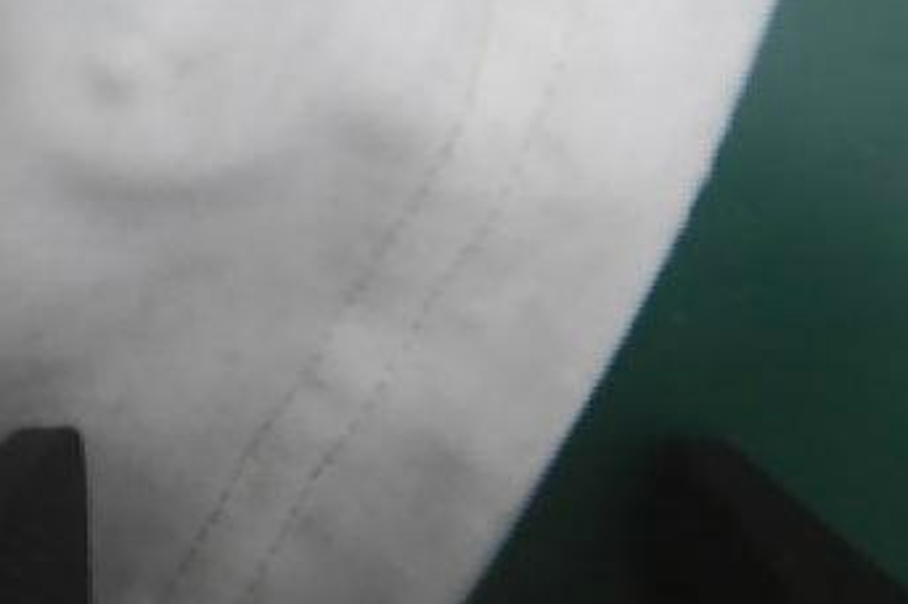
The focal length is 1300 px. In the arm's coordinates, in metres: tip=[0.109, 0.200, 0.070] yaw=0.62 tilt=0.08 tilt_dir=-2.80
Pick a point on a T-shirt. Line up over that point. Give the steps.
T-shirt: at (41, 6)
Where the gripper would land: (371, 526)
Offset right in the image ≈ -0.026 m
Offset up in the image ≈ 0.049 m
Image right, in the arm's axes = (cos(yaw), sin(yaw)) = (cos(0.62), sin(0.62)) = (0.814, 0.581)
Image up, in the arm's axes = (-sin(yaw), cos(yaw)) = (-0.581, 0.814)
Move = offset right × image right + offset up × image up = -0.026 × (0.814, 0.581) + 0.049 × (-0.581, 0.814) = (-0.050, 0.025) m
Target = tip + move = (0.109, 0.200) + (-0.050, 0.025) = (0.059, 0.225) m
Length of the move = √((-0.050)² + 0.025²) = 0.056 m
Lined up before the move (within 0.02 m)? 0.056 ≥ 0.02, so no
